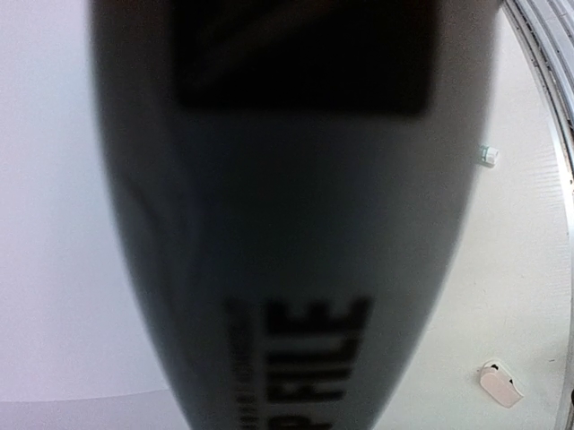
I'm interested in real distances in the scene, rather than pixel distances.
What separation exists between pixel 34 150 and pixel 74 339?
397 millimetres

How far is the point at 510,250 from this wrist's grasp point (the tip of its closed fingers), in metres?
0.34

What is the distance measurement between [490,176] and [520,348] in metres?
0.22

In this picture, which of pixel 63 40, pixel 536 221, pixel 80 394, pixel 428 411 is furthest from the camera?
pixel 63 40

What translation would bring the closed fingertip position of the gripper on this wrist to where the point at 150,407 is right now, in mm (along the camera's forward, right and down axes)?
(414, -266, 359)

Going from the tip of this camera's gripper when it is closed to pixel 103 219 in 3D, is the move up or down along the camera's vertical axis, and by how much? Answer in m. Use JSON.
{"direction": "up", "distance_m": 0.031}

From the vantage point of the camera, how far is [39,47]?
19.31 inches

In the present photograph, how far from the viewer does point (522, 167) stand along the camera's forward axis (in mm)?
289

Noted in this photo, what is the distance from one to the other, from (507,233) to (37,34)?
0.98 meters

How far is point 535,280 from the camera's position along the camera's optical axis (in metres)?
0.26

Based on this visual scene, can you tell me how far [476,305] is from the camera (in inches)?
12.30

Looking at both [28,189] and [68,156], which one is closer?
[28,189]

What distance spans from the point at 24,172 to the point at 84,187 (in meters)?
0.14

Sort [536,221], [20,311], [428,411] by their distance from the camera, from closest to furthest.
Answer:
[536,221]
[428,411]
[20,311]

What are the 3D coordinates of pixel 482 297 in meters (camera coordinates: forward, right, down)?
(0.308, 0.252, 0.109)

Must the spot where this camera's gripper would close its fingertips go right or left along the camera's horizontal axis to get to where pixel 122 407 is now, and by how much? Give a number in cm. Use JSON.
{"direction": "left", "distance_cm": 32.0}

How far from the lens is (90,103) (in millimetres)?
579

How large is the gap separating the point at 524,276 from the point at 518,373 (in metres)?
0.12

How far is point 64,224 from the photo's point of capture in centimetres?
51.7

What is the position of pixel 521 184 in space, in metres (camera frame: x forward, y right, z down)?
(0.289, 0.295, -0.030)

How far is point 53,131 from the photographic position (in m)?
0.52

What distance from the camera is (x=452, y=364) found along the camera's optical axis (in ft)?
1.04

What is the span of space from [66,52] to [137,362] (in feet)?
2.42

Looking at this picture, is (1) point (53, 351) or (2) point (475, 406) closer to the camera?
(2) point (475, 406)

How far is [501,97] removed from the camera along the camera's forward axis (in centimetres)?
31.1

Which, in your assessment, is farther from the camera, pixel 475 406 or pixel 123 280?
pixel 123 280

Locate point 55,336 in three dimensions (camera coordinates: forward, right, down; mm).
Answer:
(460, -444, 252)
